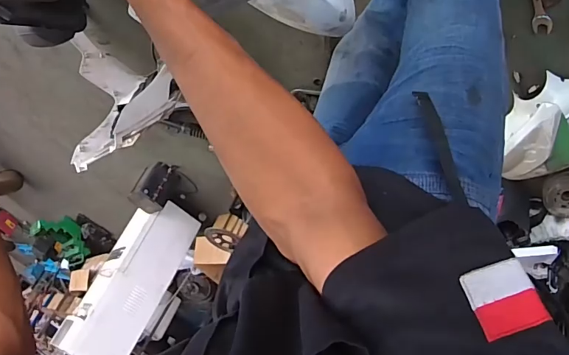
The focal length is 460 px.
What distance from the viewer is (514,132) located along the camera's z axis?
1222 millimetres

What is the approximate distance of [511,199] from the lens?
1.435 m

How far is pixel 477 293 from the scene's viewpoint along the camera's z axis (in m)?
0.201

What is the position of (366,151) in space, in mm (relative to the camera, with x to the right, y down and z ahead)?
(89, -26, 487)

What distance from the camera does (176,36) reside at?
0.329 meters

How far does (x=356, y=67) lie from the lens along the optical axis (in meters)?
0.723

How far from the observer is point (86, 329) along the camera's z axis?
6.529 feet

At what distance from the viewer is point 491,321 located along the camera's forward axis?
0.187 meters

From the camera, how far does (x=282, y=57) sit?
141.3 cm

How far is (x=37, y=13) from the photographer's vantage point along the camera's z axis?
1.605ft
